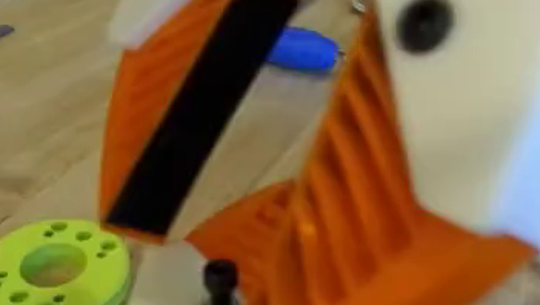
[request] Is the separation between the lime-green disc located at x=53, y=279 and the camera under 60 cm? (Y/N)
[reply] Y
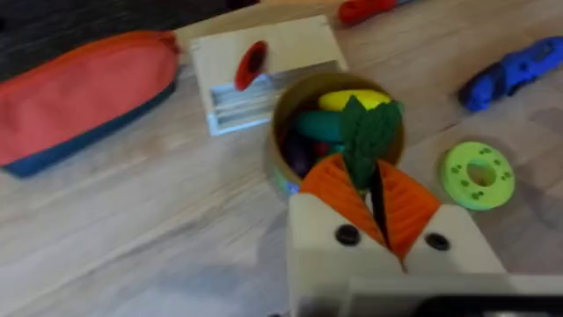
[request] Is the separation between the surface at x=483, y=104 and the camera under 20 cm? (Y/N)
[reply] N
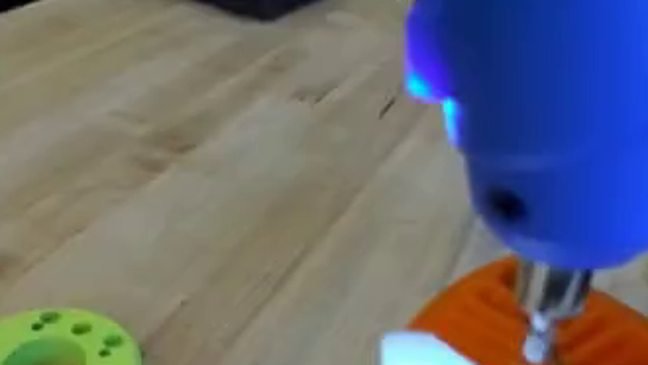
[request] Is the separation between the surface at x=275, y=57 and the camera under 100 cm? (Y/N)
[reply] Y
